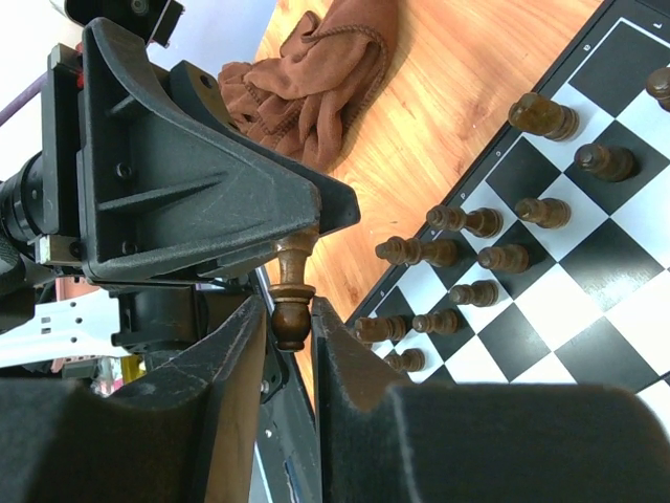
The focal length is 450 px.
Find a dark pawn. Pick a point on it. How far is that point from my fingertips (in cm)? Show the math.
Where the fingertips would meet: at (287, 308), depth ≈ 14.9 cm
Dark pawn: at (607, 161), depth ≈ 18.8 cm
Forward = object depth - fingertip depth = 18.8 - 14.9 = 3.9 cm
Right of the fingertips ≈ 13.3 cm
Down from the fingertips ≈ -5.6 cm
Total distance = √(forward² + right² + down²) = √(3.9² + 13.3² + (-5.6)²) = 14.9 cm
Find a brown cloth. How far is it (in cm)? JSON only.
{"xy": [298, 94], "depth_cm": 40.3}
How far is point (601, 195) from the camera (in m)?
0.21
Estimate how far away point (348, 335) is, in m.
0.11
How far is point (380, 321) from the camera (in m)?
0.30
